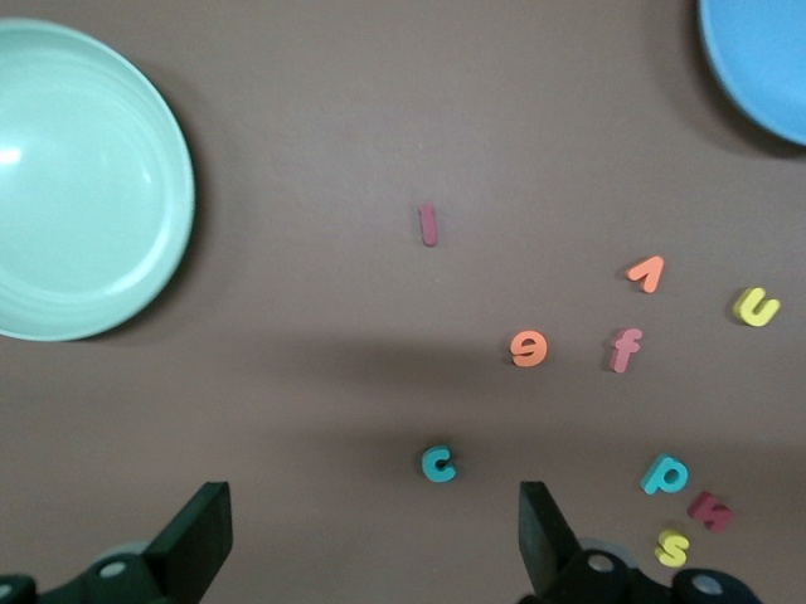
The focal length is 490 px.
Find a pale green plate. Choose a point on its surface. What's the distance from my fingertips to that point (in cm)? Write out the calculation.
Where the fingertips would meet: pixel (376, 491), depth ≈ 16.4 cm
Pale green plate: pixel (96, 170), depth ≈ 32.4 cm
Ahead = object depth − fingertip depth = 32.4 − 16.4 = 16.0 cm
Right of the fingertips ≈ -19.7 cm
Down from the fingertips ≈ -15.4 cm
Distance = √(ahead² + right² + down²) = √(16.0² + (-19.7)² + (-15.4)²) = 29.7 cm
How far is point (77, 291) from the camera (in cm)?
33.1
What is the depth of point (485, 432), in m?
0.354
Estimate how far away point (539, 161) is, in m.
0.334
